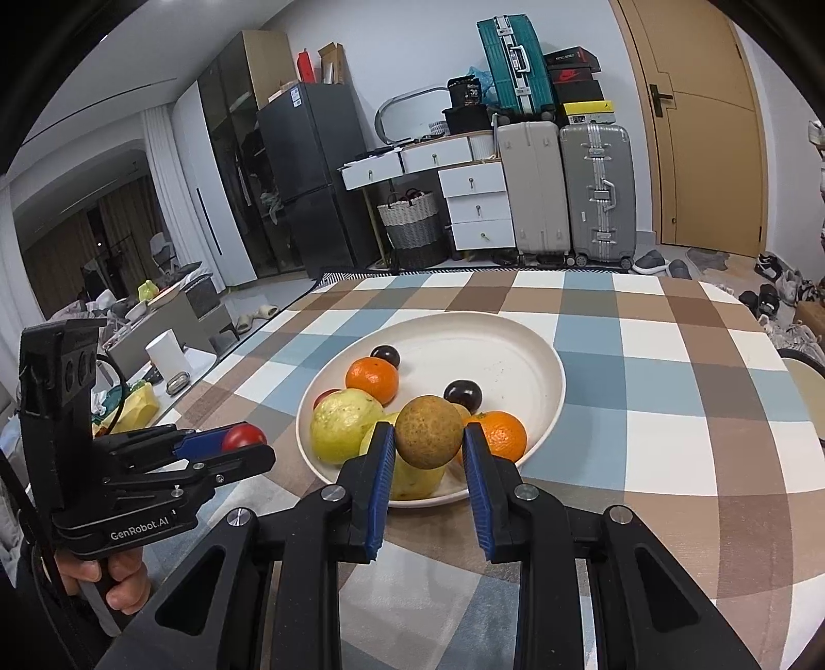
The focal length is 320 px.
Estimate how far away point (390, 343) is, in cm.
29.8
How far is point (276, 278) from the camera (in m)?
2.416
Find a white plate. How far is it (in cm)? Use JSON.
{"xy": [516, 370], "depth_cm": 24.1}
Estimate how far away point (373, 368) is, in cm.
23.3
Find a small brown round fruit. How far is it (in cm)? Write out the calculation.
Pixel: (428, 424)
Edge pixels: (429, 395), (429, 469)
Size in the image = 469 − 395 = 74 px
Actual size ≈ 2.8 cm
Distance from the camera = focal length × actual size / size in the image = 320 × 2.8 / 74 = 12.1 cm
